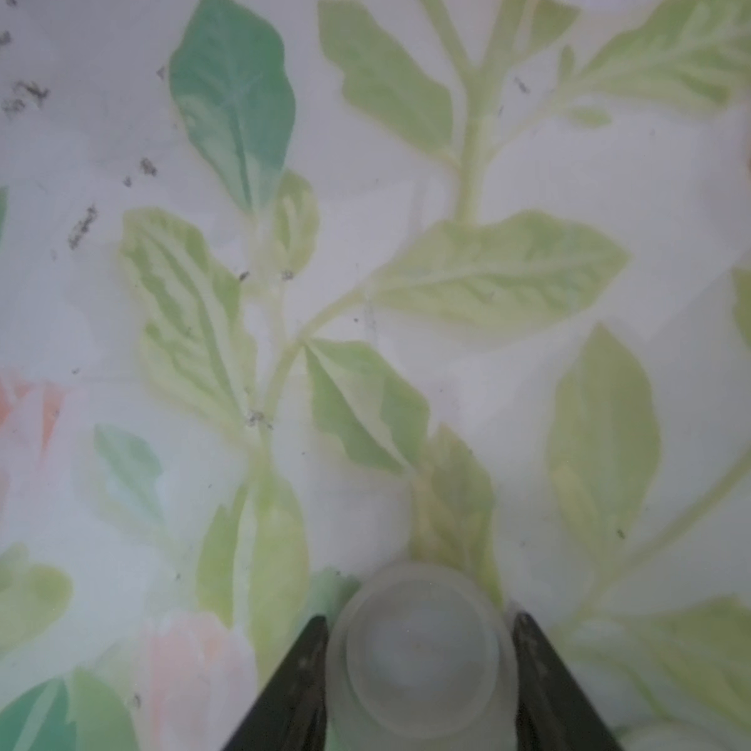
Q: In 3D, how far are the fingertips from the white bottle cap located at <418, 655>, in mm? Answer in a sentence.
A: That's about 4 millimeters.
